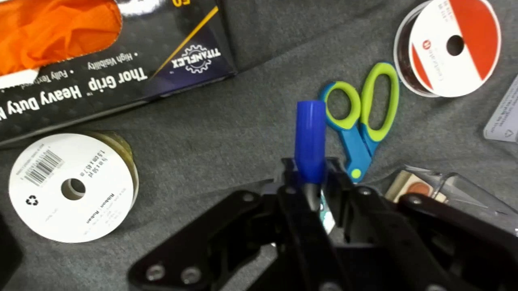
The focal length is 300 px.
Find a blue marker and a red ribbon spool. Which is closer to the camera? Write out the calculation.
Blue marker: pixel (311, 135), depth ≈ 16.8 cm
Red ribbon spool: pixel (457, 49), depth ≈ 29.1 cm
Comparison: 16.8 < 29.1
Answer: blue marker
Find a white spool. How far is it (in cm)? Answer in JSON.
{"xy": [72, 190], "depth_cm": 26.7}
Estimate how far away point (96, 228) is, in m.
0.270
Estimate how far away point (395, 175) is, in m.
0.335
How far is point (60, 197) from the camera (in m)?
0.260
